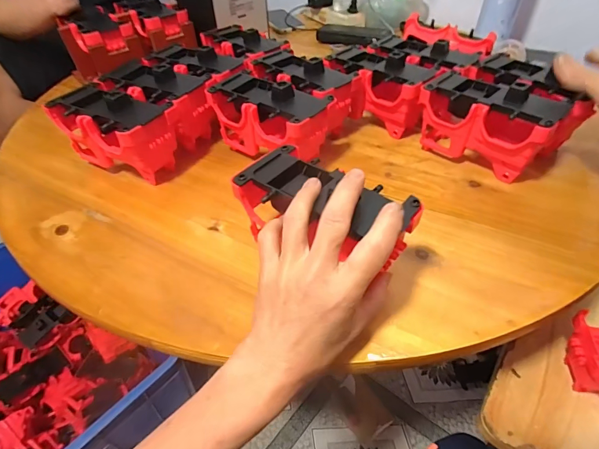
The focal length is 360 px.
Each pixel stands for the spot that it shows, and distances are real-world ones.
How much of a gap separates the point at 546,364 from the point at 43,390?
100.1cm

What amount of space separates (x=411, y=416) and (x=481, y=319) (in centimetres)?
73.6

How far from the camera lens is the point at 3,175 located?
47.7cm

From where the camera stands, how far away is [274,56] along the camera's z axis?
0.523 m

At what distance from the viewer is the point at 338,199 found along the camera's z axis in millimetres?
246

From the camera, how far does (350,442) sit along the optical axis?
0.874 metres

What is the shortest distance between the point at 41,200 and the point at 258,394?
0.380m

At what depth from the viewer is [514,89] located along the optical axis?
0.388 m

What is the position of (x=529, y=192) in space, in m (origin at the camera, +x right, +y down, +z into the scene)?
(0.274, -0.038, 0.423)

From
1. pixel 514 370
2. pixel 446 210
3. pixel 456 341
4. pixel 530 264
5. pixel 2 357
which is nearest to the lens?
pixel 456 341

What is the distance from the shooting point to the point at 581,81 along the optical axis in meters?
0.372

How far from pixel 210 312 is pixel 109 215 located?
0.191 m

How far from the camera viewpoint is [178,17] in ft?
2.098

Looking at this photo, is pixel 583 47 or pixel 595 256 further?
pixel 583 47

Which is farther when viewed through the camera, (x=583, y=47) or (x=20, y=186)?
(x=583, y=47)

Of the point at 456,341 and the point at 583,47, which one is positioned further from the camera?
the point at 583,47

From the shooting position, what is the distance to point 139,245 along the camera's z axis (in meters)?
0.379

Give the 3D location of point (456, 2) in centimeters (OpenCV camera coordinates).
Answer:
(37.9, -53.7, 85.6)

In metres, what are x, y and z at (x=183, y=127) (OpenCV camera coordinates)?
(-0.152, -0.127, 0.465)

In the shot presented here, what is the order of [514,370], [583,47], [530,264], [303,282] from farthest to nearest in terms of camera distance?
[583,47], [514,370], [530,264], [303,282]

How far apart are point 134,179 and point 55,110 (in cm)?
11.7

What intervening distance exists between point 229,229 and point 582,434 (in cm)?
46.3

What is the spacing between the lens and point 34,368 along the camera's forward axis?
0.823m
